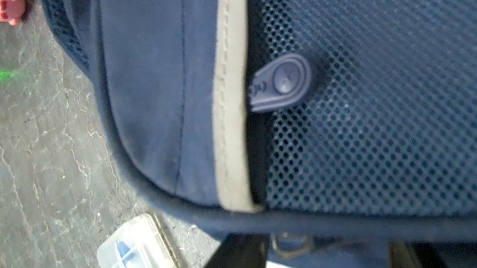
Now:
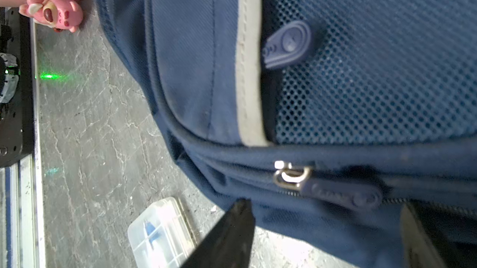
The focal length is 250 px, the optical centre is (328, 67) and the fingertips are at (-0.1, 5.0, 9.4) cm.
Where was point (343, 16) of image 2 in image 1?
[350, 49]
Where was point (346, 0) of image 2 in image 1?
[352, 28]
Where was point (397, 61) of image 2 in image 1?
[416, 111]
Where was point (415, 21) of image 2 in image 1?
[438, 62]
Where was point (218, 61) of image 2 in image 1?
[189, 94]
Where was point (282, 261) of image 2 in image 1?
out of view
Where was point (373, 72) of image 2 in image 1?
[388, 123]
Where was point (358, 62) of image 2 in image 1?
[369, 109]
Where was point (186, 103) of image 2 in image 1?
[147, 144]
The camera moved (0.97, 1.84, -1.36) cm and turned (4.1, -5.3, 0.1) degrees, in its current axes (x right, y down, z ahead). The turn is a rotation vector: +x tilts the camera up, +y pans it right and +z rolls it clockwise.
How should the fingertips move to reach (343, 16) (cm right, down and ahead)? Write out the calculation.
Match in image 1: (350, 49)
Lens distortion: small
Without the rotation = (350, 49) rotated by (-4.1, 5.3, -0.1) degrees = (373, 67)
Disparity in y = 67 − 16 = 51 px
Pixels from centre = 67 − 67 = 0 px
Depth = (focal length × move down − pixels from centre × move ahead) / disparity = (250 × 1.84 − 0 × (-1.36)) / 51 = (460 − 0) / 51 = 460 / 51 = 9.0 cm
Right of the camera ≈ 0.6 cm
Down from the camera ≈ -1.7 cm
Offset = (right, down, depth) − fingertips = (0.6, -1.7, 9.0) − (-0.1, 5.0, 9.4) = (0.7, -6.7, -0.4) cm
Is that point where the fingertips would close? no
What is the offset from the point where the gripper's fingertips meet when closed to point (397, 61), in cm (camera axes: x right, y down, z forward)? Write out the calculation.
Match in image 1: (416, 111)
Lens distortion: small
Without the rotation = (416, 111) rotated by (-4.1, 5.3, -0.1) degrees = (445, 132)
Disparity in y = 132 − 61 = 71 px
Pixels from centre = 132 − 67 = 65 px
Depth = (focal length × move down − pixels from centre × move ahead) / disparity = (250 × 1.84 − 65 × (-1.36)) / 71 = (460 − (-88.4)) / 71 = 548.4 / 71 = 7.7 cm
Right of the camera = (x − centre x) × depth / focal length = (397 − 328) × 7.7 / 250 = 2.1 cm
Down from the camera = (y − centre y) × depth / focal length = (61 − 67) × 7.7 / 250 = -0.2 cm
Offset = (right, down, depth) − fingertips = (2.1, -0.2, 7.7) − (-0.1, 5.0, 9.4) = (2.2, -5.2, -1.7) cm
Is that point where the fingertips would close? no
